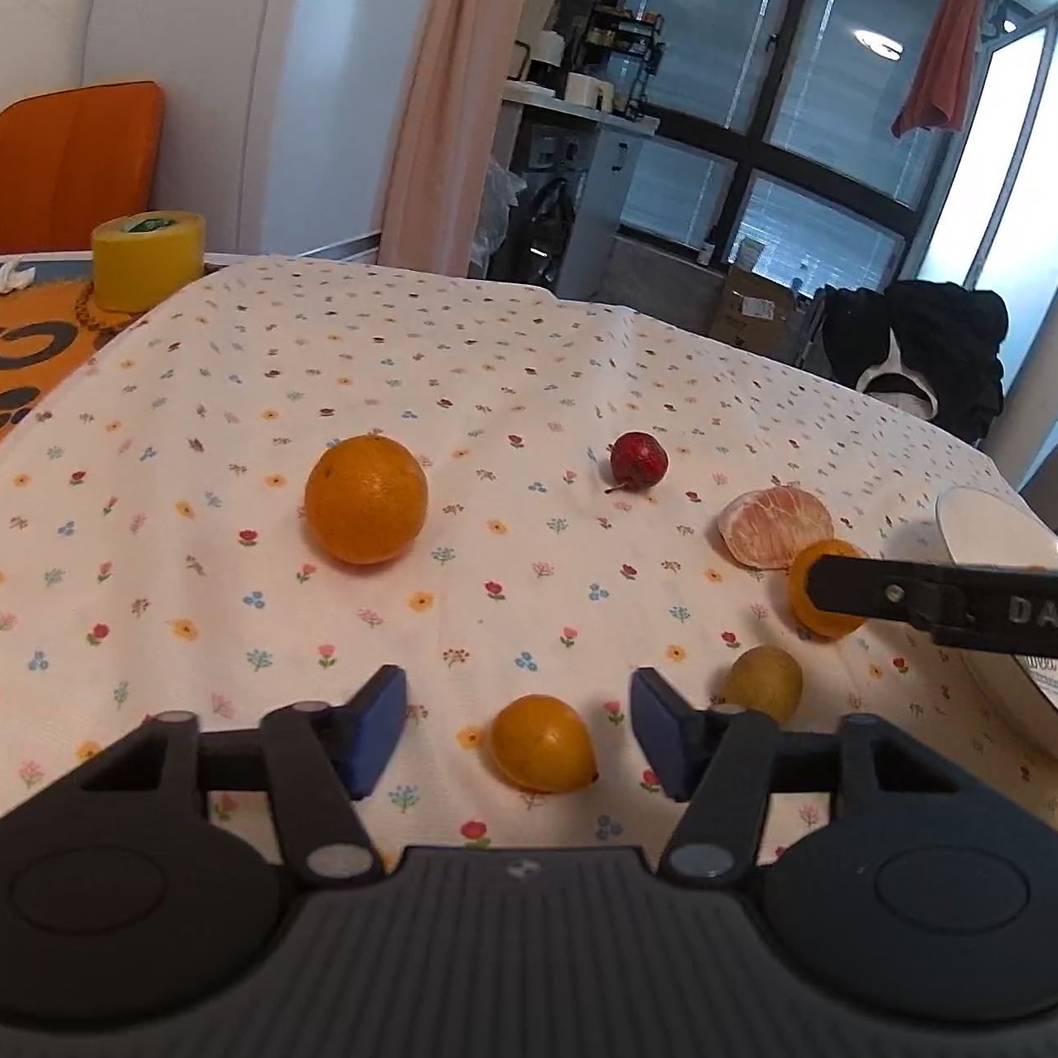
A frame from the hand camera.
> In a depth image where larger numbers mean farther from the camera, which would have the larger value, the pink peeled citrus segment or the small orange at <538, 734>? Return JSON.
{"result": "the pink peeled citrus segment"}
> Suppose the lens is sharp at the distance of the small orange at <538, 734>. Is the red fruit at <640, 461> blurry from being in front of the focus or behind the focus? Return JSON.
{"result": "behind the focus"}
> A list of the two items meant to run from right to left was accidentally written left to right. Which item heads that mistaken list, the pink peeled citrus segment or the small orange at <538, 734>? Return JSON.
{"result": "the small orange"}
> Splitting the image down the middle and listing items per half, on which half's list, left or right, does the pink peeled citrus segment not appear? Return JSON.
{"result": "left"}
